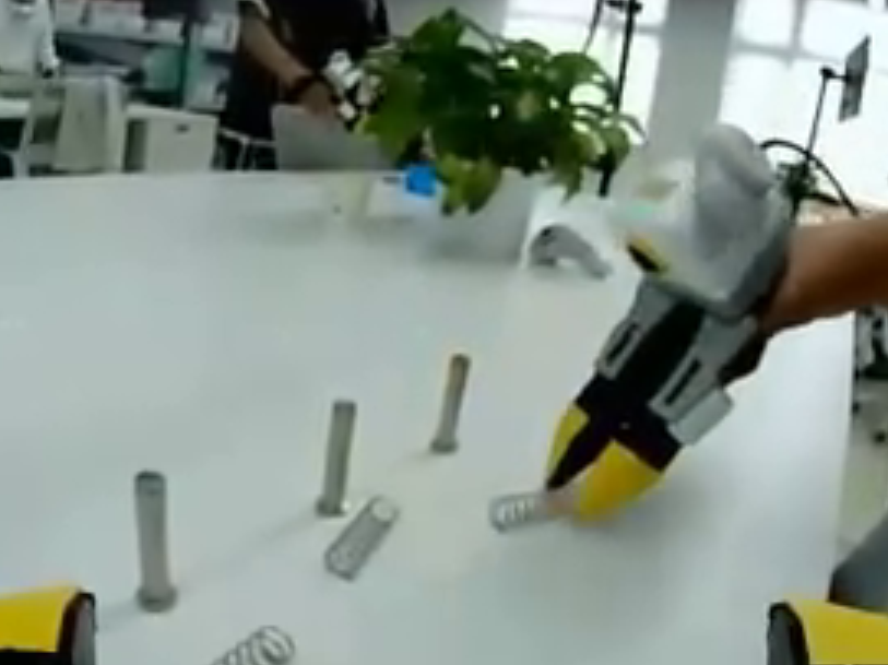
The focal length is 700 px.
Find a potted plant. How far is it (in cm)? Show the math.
Position in the image: (509, 119)
Edge pixels: (416, 27), (572, 192)
Size in pixels = √((572 - 416)² + (192 - 27)²) = 227 px
True size ≈ 30.2 cm
Distance = focal length · true size / size in pixels = 700 · 30.2 / 227 = 93.1 cm
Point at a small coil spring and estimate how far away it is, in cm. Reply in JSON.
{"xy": [260, 653], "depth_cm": 21.8}
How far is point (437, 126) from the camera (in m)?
0.866
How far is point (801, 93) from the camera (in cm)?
455.9
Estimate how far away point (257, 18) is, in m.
1.499
